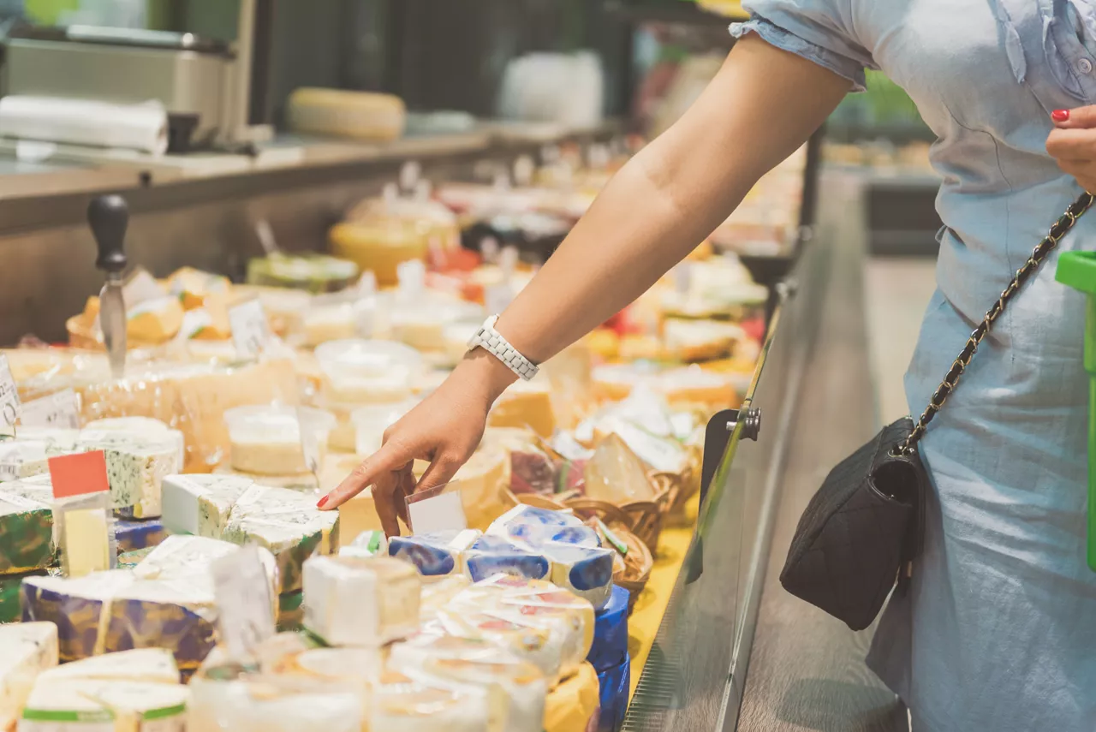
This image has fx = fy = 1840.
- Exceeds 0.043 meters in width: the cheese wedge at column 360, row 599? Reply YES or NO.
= YES
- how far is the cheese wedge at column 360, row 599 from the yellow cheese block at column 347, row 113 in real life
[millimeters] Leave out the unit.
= 2268
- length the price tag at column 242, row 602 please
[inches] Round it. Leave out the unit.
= 3
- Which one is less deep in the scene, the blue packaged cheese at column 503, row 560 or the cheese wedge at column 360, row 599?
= cheese wedge
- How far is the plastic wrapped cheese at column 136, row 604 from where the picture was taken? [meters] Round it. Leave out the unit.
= 1.33
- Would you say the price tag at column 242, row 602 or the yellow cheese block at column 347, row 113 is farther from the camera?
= yellow cheese block
